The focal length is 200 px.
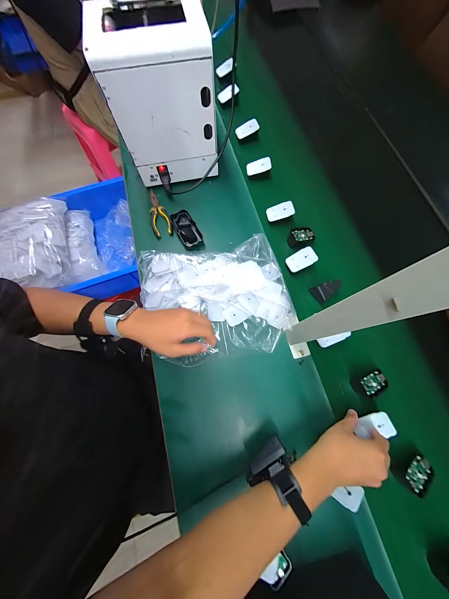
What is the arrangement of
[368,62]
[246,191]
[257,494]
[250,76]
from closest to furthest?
[257,494] < [246,191] < [250,76] < [368,62]

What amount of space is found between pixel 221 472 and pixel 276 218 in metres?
0.581

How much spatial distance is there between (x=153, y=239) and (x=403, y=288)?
1.704 ft

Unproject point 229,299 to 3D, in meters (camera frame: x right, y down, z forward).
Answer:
(0.013, 0.000, 0.473)

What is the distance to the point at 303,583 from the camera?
0.331 m

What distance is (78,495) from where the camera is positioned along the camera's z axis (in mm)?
288

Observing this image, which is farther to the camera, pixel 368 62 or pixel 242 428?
pixel 368 62

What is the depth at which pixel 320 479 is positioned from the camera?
12.30 inches

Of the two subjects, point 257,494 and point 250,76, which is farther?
point 250,76

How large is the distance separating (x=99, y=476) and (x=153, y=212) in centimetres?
56.3

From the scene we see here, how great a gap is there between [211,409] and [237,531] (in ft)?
0.596

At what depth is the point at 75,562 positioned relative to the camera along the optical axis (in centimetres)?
22.8

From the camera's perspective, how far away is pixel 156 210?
551 millimetres

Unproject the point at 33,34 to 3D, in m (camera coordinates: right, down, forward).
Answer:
(-0.693, -0.964, 0.734)

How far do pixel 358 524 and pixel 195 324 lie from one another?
1.515ft

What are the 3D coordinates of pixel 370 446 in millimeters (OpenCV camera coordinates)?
(238, 239, 328)

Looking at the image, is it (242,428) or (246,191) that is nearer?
(242,428)

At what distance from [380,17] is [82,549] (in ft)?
7.179

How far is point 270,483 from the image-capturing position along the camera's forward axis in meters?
0.317

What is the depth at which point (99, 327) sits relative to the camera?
362 millimetres

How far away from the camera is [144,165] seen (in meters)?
0.515

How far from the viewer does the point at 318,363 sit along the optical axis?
493mm

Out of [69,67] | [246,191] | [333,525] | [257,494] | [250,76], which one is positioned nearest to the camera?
[257,494]
